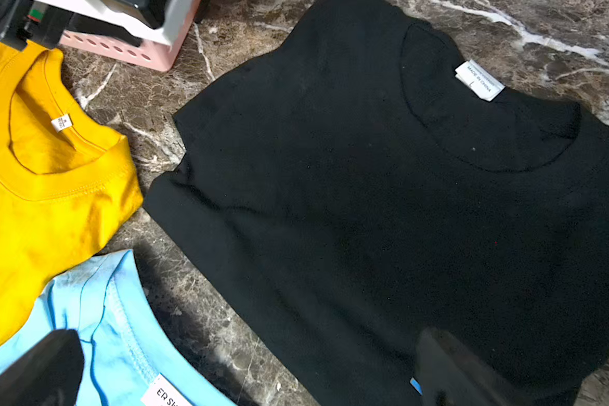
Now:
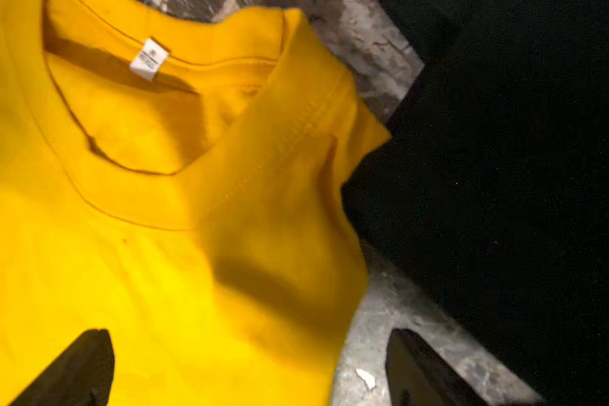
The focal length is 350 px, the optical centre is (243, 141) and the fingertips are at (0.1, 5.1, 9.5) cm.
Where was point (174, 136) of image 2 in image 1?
[51, 160]
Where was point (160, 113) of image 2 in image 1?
[51, 148]
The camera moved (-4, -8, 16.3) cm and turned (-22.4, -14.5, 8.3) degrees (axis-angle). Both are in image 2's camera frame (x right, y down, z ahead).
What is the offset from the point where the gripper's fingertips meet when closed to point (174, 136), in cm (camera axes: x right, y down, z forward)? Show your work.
Same point in image 1: (51, 160)
Lens distortion: small
With the camera's turn undone = (51, 160) rotated by (22.4, 14.5, -8.3) degrees = (144, 44)
Parallax in y = 44 - 136 = -92 px
Pixels from centre = 44 - 141 = -97 px
Depth = (focal length × move down - pixels from centre × move ahead) / parallax = (350 × (-8) - (-97) × 16.3) / (-92) = (-2800 - (-1581.1)) / (-92) = -1218.9 / (-92) = 13.2 cm
Right of the camera = (x - centre x) × depth / focal length = (174 - 243) × 13.2 / 350 = -2.6 cm
Down from the camera = (y - centre y) × depth / focal length = (136 - 141) × 13.2 / 350 = -0.2 cm
Offset = (right, down, depth) - fingertips = (-2.6, -0.2, 13.2) - (0.1, 5.1, 9.5) = (-2.7, -5.3, 3.7) cm
Is that point where the fingertips would close? no
